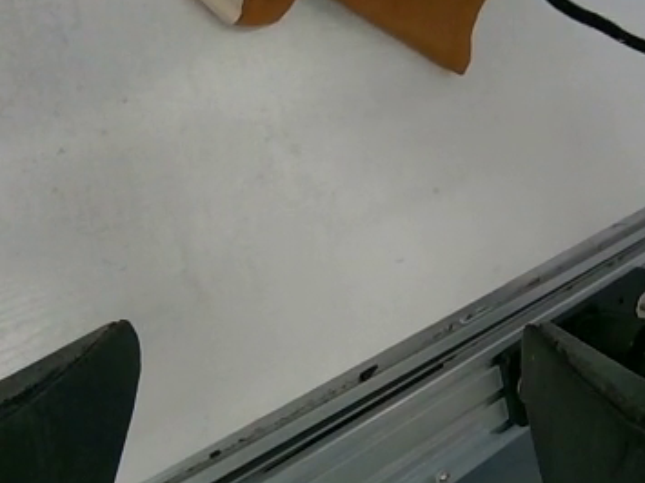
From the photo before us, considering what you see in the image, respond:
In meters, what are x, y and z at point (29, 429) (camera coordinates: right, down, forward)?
(-0.041, 0.026, 0.101)

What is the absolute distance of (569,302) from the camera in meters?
0.598

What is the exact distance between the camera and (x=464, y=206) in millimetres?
525

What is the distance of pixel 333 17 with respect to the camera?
1.474 ft

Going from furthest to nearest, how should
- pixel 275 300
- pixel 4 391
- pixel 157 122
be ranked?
pixel 275 300
pixel 157 122
pixel 4 391

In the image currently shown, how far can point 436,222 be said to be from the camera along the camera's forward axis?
1.680 feet

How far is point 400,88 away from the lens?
48.3 centimetres

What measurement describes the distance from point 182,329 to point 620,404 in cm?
34.3

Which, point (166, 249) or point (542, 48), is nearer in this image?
point (166, 249)

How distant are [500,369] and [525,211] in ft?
0.419

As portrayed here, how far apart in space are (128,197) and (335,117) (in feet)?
0.465

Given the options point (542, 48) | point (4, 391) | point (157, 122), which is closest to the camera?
point (4, 391)

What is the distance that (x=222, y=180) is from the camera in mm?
419

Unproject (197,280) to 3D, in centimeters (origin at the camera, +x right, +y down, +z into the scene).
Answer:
(-7.2, 2.3, 41.7)

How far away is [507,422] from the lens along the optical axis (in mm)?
574

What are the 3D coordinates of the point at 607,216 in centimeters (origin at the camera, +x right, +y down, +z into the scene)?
(25.2, -2.2, 61.9)

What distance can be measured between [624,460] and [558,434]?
0.030 m

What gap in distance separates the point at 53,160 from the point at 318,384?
0.215m

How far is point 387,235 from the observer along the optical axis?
48.9 centimetres

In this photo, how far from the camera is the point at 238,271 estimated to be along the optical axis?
1.413 ft

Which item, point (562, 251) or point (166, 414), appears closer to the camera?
point (166, 414)

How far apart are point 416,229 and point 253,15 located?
184 millimetres

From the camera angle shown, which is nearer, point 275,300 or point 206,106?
point 206,106
